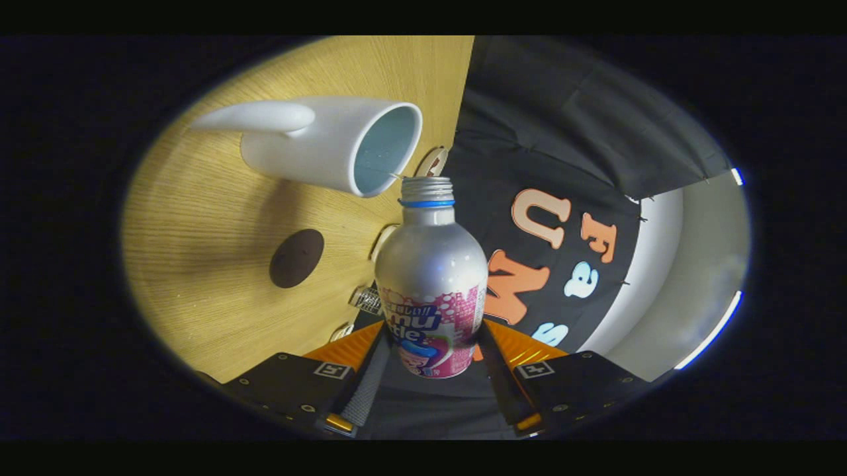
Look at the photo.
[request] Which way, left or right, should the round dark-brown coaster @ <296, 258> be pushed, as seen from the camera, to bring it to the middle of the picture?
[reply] right
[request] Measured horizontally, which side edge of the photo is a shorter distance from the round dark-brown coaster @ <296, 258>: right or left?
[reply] left
